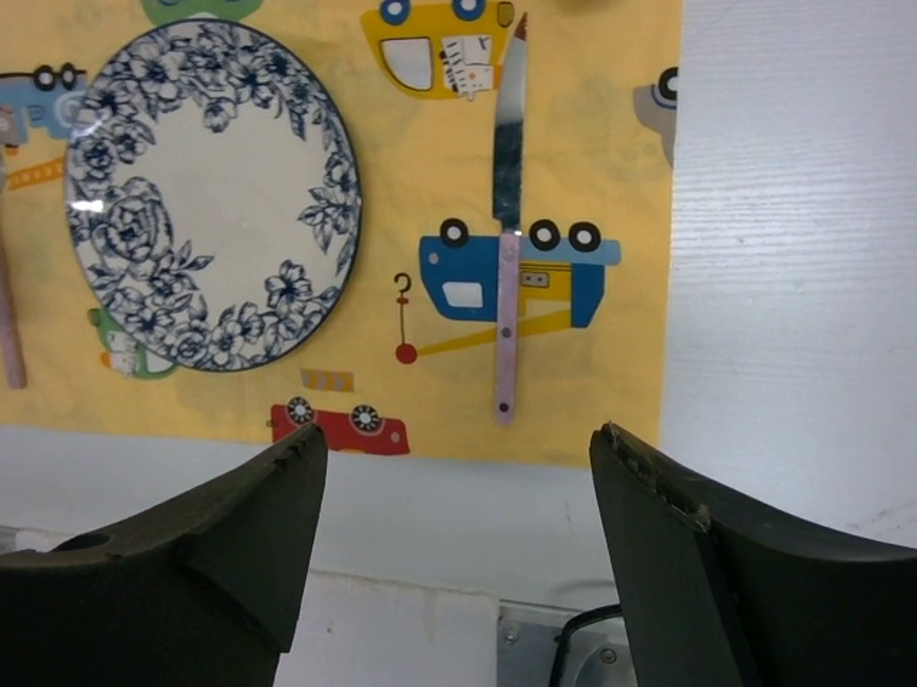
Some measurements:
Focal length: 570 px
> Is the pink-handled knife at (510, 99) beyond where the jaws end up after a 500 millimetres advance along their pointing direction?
no
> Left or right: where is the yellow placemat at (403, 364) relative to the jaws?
left
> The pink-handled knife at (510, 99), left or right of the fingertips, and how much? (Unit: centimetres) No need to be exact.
3 centimetres to the right
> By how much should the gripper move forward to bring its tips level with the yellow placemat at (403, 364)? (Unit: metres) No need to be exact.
about 0.15 metres
